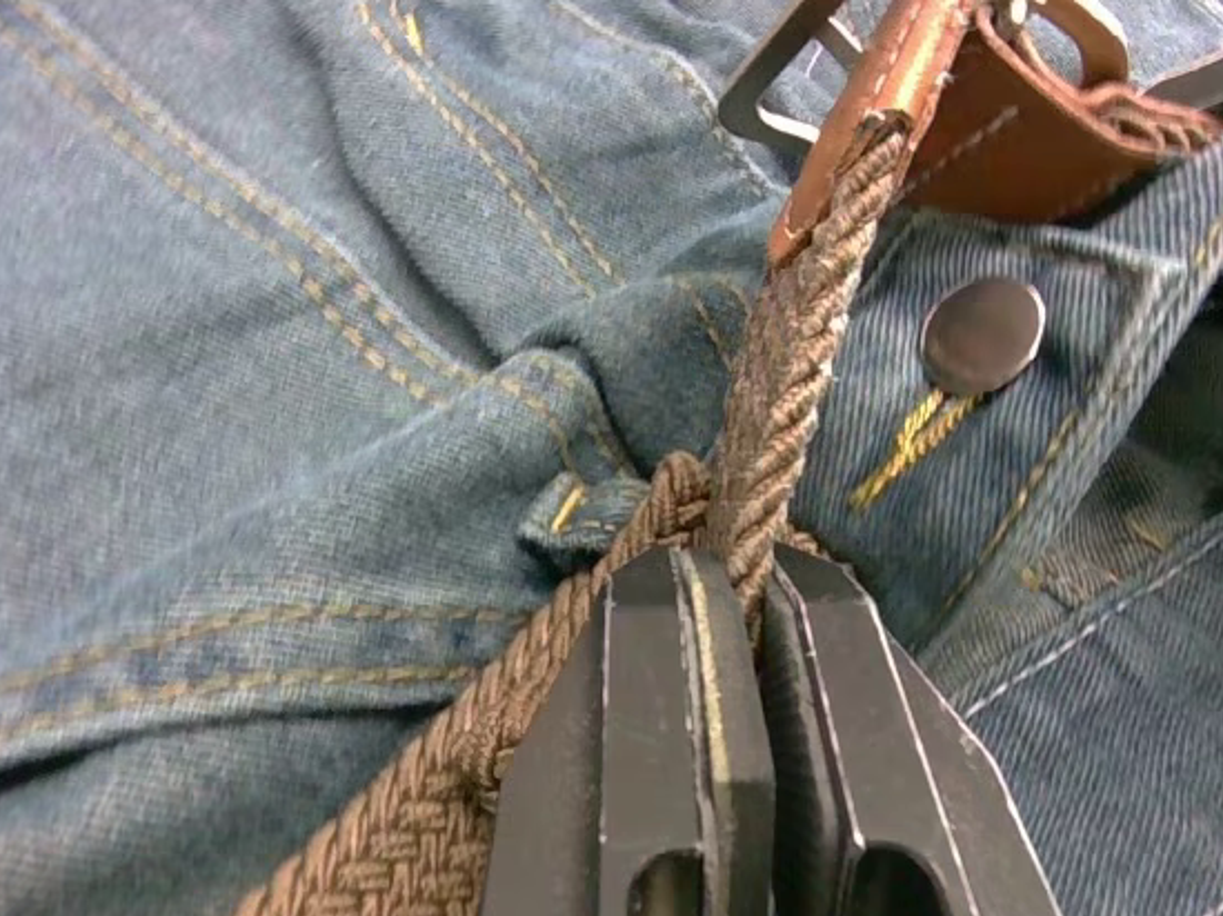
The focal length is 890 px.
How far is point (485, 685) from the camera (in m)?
0.09
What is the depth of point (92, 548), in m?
0.10
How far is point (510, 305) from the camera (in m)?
0.13
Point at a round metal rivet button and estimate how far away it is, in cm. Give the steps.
Location: (986, 327)
Edges: (923, 336), (1041, 336)
Size in pixels = 1041 - 923 = 118 px
Actual size ≈ 1.4 cm
Distance = focal length * actual size / size in pixels = 890 * 1.4 / 118 = 10.6 cm
